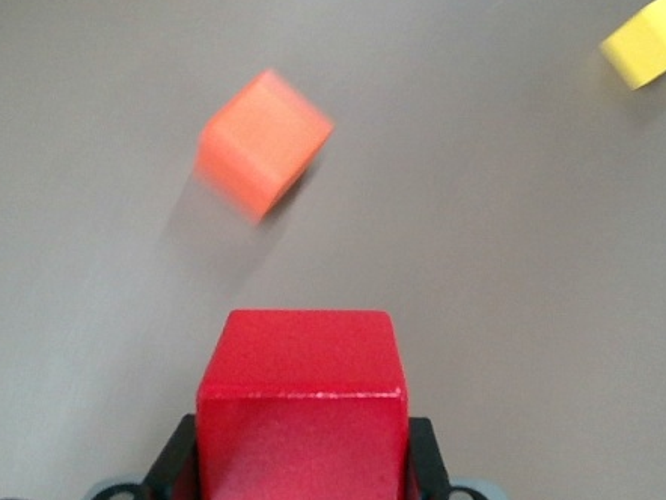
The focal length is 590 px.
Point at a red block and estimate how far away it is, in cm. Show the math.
Pixel: (300, 378)
Edges: (198, 437), (407, 437)
Size in the image = 407 - 198 = 209 px
Real size ≈ 4.8 cm
Depth = focal length × real size / size in the image = 590 × 4.8 / 209 = 13.6 cm
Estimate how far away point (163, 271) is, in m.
0.316
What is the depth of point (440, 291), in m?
0.367
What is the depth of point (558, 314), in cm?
39.0
